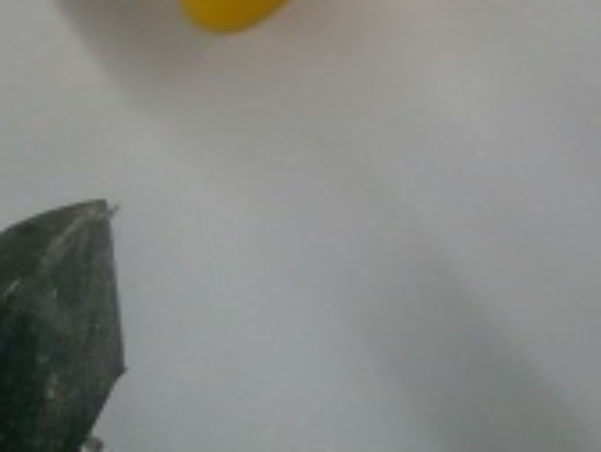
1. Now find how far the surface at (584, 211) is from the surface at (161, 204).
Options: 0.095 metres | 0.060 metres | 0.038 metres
0.095 metres
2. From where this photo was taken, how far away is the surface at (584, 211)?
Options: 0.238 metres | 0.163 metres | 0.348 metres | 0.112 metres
0.163 metres
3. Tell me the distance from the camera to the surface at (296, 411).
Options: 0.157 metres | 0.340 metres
0.157 metres
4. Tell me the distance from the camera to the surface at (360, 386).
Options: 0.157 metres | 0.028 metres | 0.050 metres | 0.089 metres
0.157 metres
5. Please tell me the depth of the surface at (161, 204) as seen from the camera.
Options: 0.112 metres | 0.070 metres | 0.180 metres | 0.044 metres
0.180 metres
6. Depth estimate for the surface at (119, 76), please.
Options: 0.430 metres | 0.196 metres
0.196 metres
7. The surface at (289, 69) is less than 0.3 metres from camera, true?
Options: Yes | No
Yes
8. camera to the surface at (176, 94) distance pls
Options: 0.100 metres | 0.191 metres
0.191 metres
